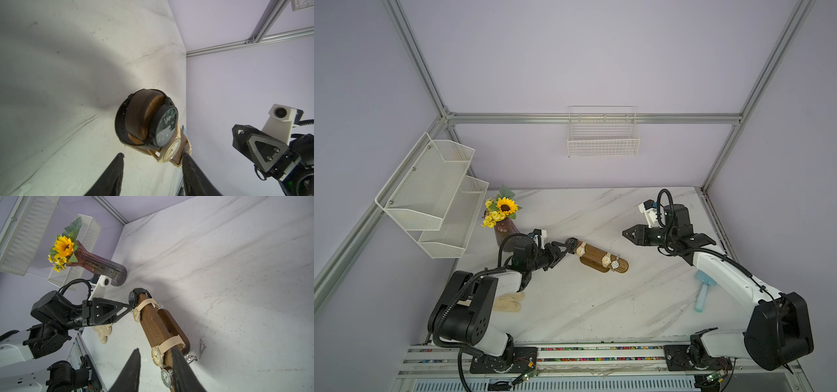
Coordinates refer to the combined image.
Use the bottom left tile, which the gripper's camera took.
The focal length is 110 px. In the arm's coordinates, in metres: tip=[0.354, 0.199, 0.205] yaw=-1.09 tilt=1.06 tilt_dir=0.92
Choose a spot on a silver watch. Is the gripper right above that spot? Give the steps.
Silver watch: pixel (165, 376)
Where the gripper would land: (210, 351)
Gap right in the image ~ -0.057 m
Gap up in the image ~ -0.036 m
Image right, in the arm's axes = (cos(yaw), sin(yaw)) = (cos(-1.09), sin(-1.09)) = (0.462, -0.887)
Image up, in the arm's axes = (-sin(yaw), cos(yaw)) = (0.887, 0.462)
Move = gap right * image right + gap up * image up = -0.057 * (0.462, -0.887) + (-0.036) * (0.887, 0.462) = (-0.058, 0.034) m
Goal = tip + move = (0.354, 0.199) + (-0.058, 0.034) = (0.296, 0.233) m
Distance to move = sqrt((-0.058)**2 + 0.034**2) = 0.067 m
Lined up (within 0.02 m)? 0.067 >= 0.02, so no
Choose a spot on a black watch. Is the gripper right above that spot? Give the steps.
Black watch: pixel (132, 298)
Where the gripper would land: (210, 351)
Gap right in the image ~ -0.149 m
Gap up in the image ~ 0.115 m
Image right, in the arm's axes = (cos(yaw), sin(yaw)) = (cos(-1.09), sin(-1.09)) = (0.462, -0.887)
Image up, in the arm's axes = (-sin(yaw), cos(yaw)) = (0.887, 0.462)
Move = gap right * image right + gap up * image up = -0.149 * (0.462, -0.887) + 0.115 * (0.887, 0.462) = (0.033, 0.185) m
Goal = tip + move = (0.354, 0.199) + (0.033, 0.185) = (0.387, 0.384) m
Distance to move = sqrt(0.033**2 + 0.185**2) = 0.188 m
Lined up (within 0.02 m)? 0.188 >= 0.02, so no
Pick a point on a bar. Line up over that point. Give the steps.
Bar: pixel (152, 325)
Where the gripper would land: (210, 351)
Gap right in the image ~ -0.086 m
Gap up in the image ~ 0.046 m
Image right, in the arm's axes = (cos(yaw), sin(yaw)) = (cos(-1.09), sin(-1.09)) = (0.462, -0.887)
Image up, in the arm's axes = (-sin(yaw), cos(yaw)) = (0.887, 0.462)
Move = gap right * image right + gap up * image up = -0.086 * (0.462, -0.887) + 0.046 * (0.887, 0.462) = (0.001, 0.098) m
Goal = tip + move = (0.354, 0.199) + (0.001, 0.098) = (0.355, 0.297) m
Distance to move = sqrt(0.001**2 + 0.098**2) = 0.098 m
Already lined up (within 0.02 m)? 0.098 >= 0.02, so no
